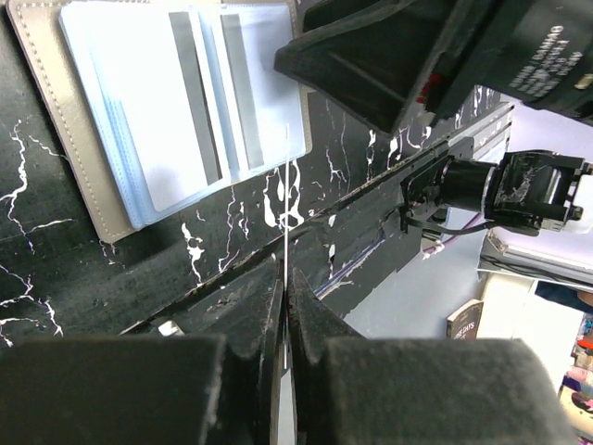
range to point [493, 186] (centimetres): 41.3
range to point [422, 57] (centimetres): 16.5
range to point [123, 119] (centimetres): 15.5
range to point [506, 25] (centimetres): 14.3
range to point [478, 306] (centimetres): 74.1
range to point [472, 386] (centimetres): 3.1
